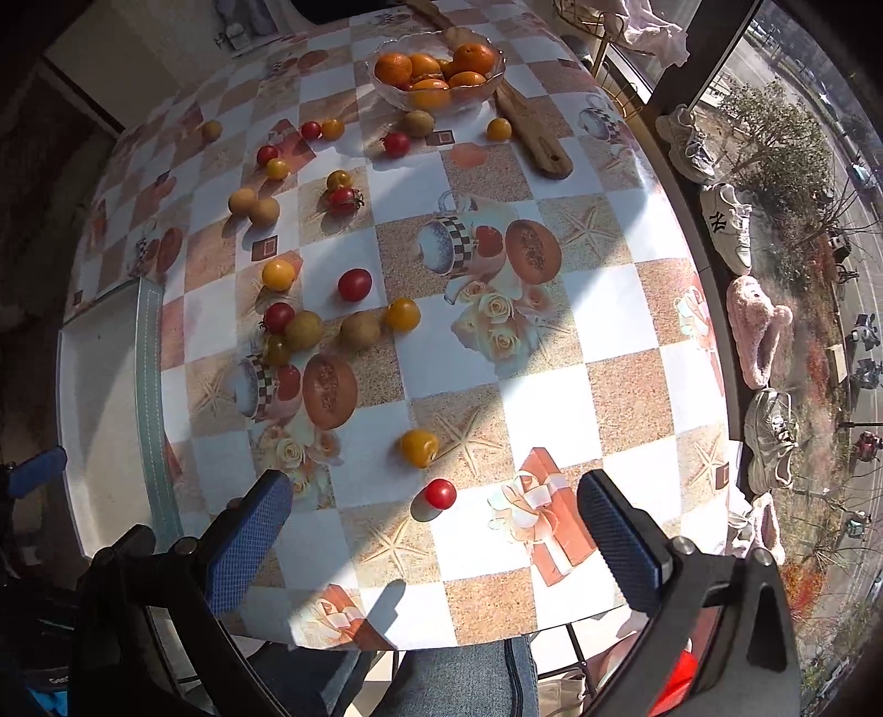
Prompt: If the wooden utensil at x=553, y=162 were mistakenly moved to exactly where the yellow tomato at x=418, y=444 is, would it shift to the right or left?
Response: left

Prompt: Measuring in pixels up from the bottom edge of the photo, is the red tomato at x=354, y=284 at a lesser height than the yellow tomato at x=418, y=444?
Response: no

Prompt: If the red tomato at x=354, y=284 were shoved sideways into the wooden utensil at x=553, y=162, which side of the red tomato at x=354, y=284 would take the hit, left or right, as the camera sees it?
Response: right

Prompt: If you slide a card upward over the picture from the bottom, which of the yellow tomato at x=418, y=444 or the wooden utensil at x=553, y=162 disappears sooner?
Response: the yellow tomato

